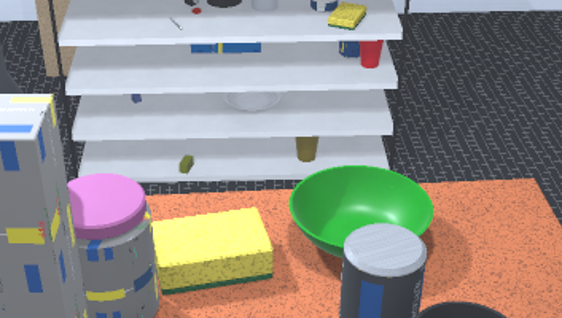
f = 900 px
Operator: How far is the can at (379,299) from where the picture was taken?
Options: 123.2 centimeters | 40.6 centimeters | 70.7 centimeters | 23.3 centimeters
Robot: 70.7 centimeters
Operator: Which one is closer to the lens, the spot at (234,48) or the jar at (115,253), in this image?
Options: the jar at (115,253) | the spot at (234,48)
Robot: the jar at (115,253)
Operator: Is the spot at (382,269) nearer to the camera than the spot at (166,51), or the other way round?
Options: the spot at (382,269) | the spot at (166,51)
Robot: the spot at (382,269)
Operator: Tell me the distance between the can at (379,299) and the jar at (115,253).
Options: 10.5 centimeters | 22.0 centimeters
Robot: 22.0 centimeters
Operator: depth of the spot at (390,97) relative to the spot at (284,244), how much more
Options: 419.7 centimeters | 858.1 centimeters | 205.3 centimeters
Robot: 205.3 centimeters
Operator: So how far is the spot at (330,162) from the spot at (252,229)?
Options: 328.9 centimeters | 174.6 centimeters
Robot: 174.6 centimeters
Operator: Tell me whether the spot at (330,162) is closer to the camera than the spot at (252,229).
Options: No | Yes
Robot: No
